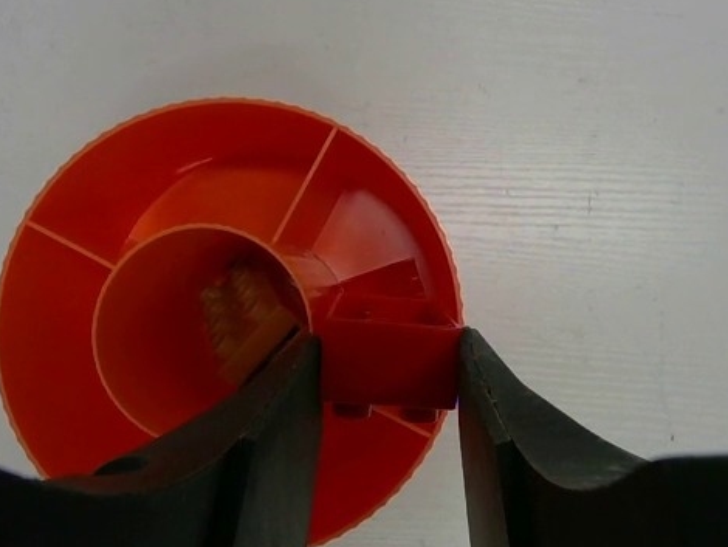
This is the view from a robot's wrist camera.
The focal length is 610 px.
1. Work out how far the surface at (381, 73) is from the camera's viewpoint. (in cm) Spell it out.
Twenty-nine centimetres
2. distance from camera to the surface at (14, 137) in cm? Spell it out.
Thirty centimetres
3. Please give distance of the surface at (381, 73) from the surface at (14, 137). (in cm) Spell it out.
Eighteen centimetres
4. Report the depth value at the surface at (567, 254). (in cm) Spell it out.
Twenty-eight centimetres
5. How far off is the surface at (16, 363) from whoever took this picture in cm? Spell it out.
Twenty-one centimetres
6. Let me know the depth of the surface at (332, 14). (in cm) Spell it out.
Twenty-nine centimetres
